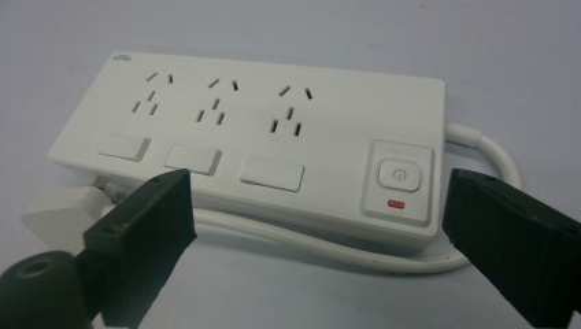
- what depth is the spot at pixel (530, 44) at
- About 18.2 cm.
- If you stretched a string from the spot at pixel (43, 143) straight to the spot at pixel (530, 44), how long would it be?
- They're about 33.1 cm apart.
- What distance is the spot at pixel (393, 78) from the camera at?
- I'd say 15.7 cm.
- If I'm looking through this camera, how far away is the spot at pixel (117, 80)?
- It's roughly 19.1 cm from the lens.
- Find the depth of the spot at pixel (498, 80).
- 17.5 cm, roughly.
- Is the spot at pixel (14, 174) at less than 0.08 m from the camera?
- No
